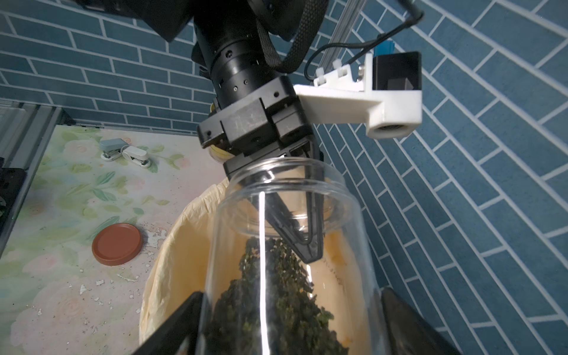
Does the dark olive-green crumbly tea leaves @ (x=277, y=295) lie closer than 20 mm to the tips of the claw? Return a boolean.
false
